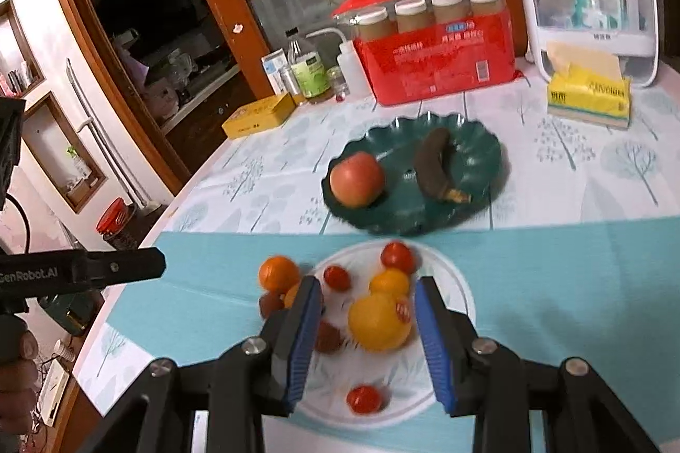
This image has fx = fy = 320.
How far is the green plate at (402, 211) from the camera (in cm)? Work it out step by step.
Real size ~ 23.3 cm
Edges: (322, 191), (501, 158)
Apparent size = sqrt((501 - 322)**2 + (191 - 158)**2) = 182 px
Depth = focal length * real size / apparent size = 320 * 23.3 / 182 = 41.0 cm
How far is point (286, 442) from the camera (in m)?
0.216
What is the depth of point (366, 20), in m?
0.481
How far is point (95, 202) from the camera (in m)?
1.198
